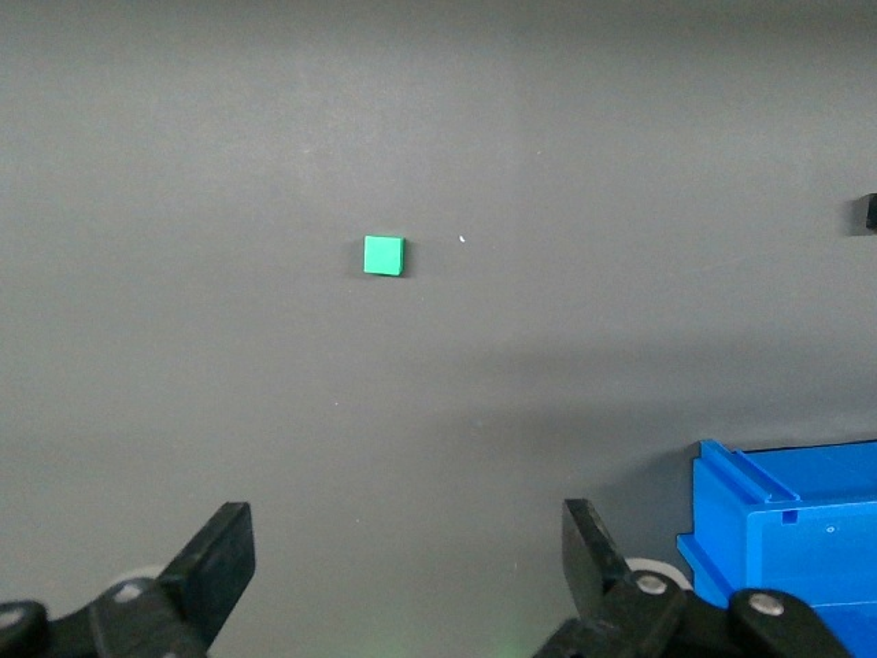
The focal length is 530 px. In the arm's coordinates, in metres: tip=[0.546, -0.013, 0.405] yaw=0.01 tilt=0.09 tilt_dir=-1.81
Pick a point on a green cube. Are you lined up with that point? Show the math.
Green cube: at (385, 250)
Spot straight below the gripper: (441, 324)
Offset right in the picture ~ -0.053 m
Offset up in the picture ~ 0.080 m
Picture right, in the arm's axes = (cos(yaw), sin(yaw)) = (cos(0.01), sin(0.01)) = (1.000, 0.010)
Picture up, in the arm's axes = (-sin(yaw), cos(yaw)) = (-0.010, 1.000)
Move = offset right * picture right + offset up * picture up = -0.053 * (1.000, 0.010) + 0.080 * (-0.010, 1.000) = (-0.054, 0.079) m
Target = tip + move = (0.546, -0.013) + (-0.054, 0.079) = (0.492, 0.066) m
Distance to move = sqrt((-0.054)**2 + 0.079**2) = 0.096 m
Lined up (within 0.02 m)? 0.096 >= 0.02, so no
